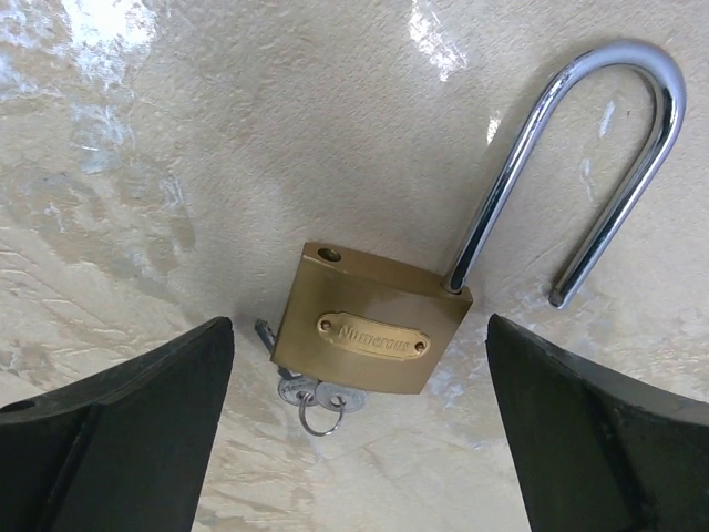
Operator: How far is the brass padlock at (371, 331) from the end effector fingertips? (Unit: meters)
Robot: 0.010 meters.
